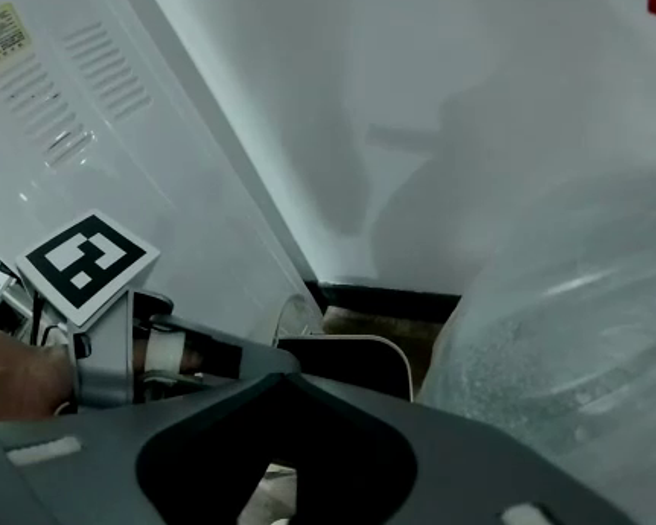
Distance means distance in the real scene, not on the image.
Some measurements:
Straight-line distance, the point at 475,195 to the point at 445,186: 3.5 centimeters.
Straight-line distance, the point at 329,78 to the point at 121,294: 24.5 centimeters.
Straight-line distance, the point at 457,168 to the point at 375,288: 25.3 centimeters.
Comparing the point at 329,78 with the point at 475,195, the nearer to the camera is the point at 329,78.
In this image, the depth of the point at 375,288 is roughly 42.0 centimeters.
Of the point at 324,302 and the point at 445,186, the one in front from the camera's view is the point at 445,186.
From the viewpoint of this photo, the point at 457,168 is 21.6 centimeters away.
